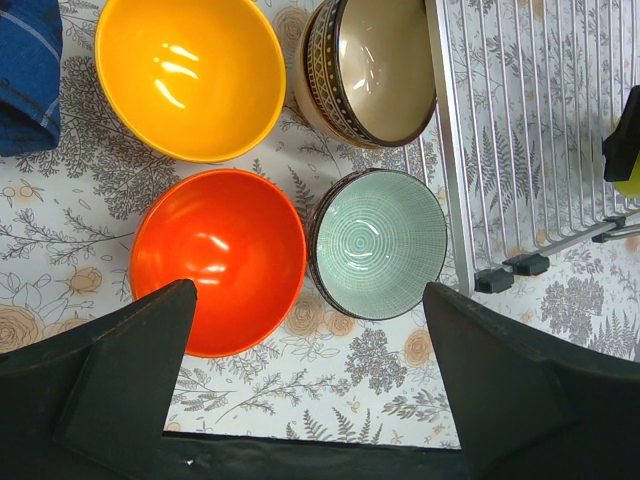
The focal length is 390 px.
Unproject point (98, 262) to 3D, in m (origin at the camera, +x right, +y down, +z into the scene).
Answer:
(-0.148, 0.013, 0.270)

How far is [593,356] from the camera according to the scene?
0.259 feet

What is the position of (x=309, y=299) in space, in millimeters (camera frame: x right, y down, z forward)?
(-2, 50, 350)

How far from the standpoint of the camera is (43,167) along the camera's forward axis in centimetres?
24.9

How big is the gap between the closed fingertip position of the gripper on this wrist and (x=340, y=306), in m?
0.138

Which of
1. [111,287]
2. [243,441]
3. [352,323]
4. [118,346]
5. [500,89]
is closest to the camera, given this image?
[118,346]

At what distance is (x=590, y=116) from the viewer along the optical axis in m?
0.517

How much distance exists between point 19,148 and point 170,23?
11.7 centimetres

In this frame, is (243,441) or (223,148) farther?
(243,441)

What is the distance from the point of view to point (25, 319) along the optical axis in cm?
25.4

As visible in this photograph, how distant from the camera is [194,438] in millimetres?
315

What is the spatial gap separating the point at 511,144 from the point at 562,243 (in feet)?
0.414

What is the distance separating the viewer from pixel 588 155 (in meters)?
0.525

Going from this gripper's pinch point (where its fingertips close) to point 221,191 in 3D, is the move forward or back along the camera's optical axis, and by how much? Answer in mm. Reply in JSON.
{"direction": "forward", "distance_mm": 88}

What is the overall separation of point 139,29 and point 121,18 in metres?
0.016

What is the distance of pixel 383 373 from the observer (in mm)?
399

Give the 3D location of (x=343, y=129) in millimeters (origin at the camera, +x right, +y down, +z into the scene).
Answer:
(21, -76, 261)

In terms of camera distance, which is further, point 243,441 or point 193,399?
point 243,441

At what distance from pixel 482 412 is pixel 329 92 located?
0.656ft

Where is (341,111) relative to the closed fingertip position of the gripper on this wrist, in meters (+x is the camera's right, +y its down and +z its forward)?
(0.020, -0.101, 0.096)

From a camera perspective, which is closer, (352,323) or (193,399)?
(193,399)

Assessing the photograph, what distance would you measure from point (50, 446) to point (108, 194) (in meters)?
0.230

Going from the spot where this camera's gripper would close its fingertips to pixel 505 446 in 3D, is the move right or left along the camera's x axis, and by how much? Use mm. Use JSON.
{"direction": "right", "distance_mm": 45}

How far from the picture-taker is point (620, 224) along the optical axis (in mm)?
448

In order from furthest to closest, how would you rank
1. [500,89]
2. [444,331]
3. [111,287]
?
[500,89], [111,287], [444,331]

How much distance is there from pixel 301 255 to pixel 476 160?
266mm

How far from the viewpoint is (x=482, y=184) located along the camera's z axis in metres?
0.432
